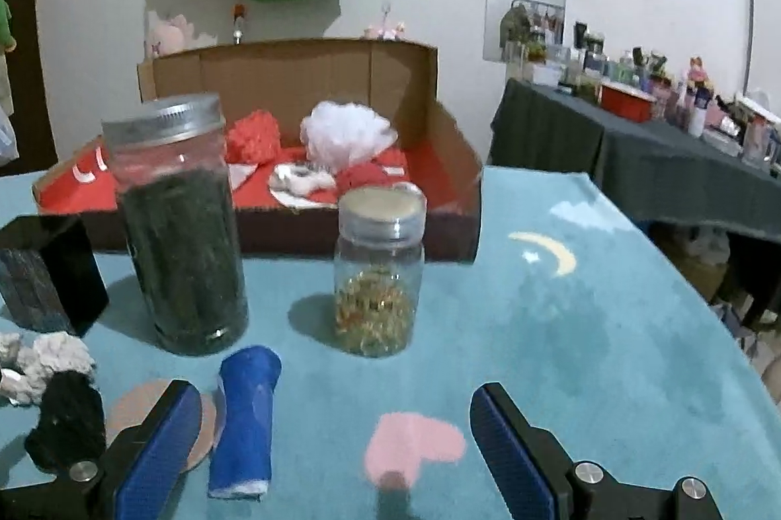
Question: how wide the small jar located at column 378, row 261 is? Measure in centimetres. Answer in a sentence.
Answer: The true width of the small jar located at column 378, row 261 is 4.1 centimeters.

Question: What's the biggest dimension of the small jar located at column 378, row 261? Measure in centimetres. Answer in a sentence.
Answer: The estimate for the length of the small jar located at column 378, row 261 is 8.4 centimeters.

Question: How far off is the small jar located at column 378, row 261 from whoever took this picture? Measure in centimetres. Answer in a sentence.
Answer: In this image, the depth of the small jar located at column 378, row 261 is roughly 17.6 centimeters.

Question: Give an estimate of the distance between the small jar located at column 378, row 261 and the blue roll located at column 250, row 374. Measure in centimetres. Answer in a sentence.
Answer: The small jar located at column 378, row 261 and the blue roll located at column 250, row 374 sit about 7.5 centimeters from each other.

